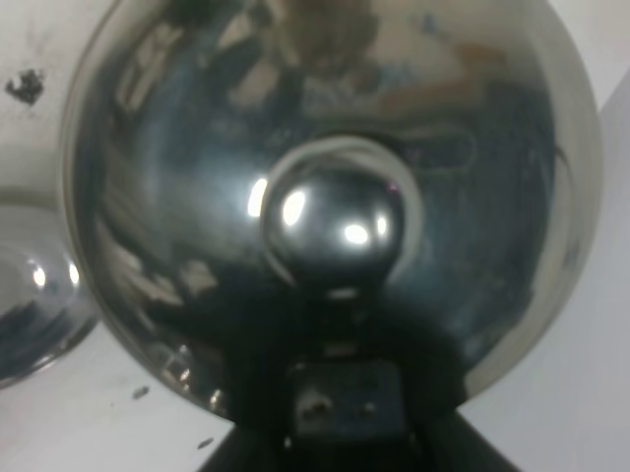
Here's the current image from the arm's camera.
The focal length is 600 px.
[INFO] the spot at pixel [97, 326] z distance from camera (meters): 0.26
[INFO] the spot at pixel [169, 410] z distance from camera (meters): 0.34
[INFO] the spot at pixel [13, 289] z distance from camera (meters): 0.23
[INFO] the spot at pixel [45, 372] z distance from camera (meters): 0.26
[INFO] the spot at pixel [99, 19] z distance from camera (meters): 0.18
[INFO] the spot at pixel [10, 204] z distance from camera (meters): 0.20
